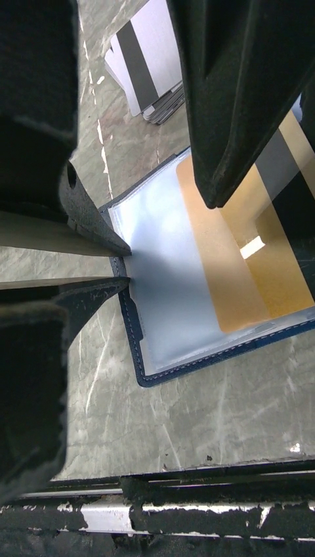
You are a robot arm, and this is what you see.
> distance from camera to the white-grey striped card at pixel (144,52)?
About 7.0 inches
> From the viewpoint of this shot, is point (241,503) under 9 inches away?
Yes
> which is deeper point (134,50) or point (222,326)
Point (134,50)
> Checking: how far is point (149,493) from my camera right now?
About 4.7 inches
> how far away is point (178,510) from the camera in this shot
About 4.4 inches
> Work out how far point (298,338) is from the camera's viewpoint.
About 4.1 inches
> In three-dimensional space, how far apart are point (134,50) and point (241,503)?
About 9.8 inches
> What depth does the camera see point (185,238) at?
About 5.1 inches
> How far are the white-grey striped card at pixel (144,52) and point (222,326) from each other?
About 7.0 inches
